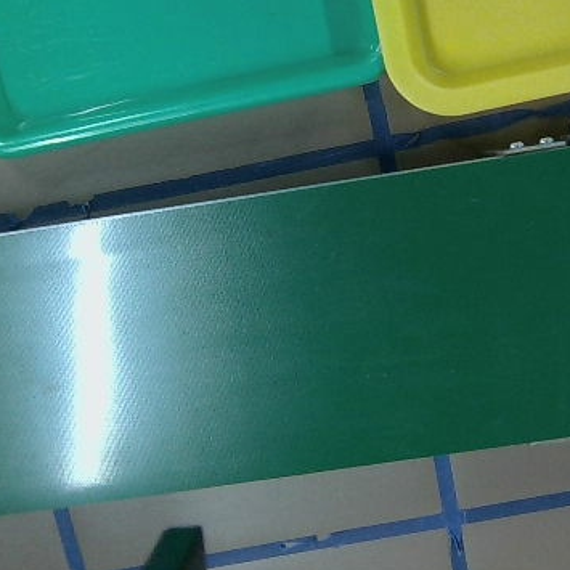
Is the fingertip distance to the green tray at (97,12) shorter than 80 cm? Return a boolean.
True
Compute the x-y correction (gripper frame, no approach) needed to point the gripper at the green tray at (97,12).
Left by 16.9 cm, then up by 17.4 cm
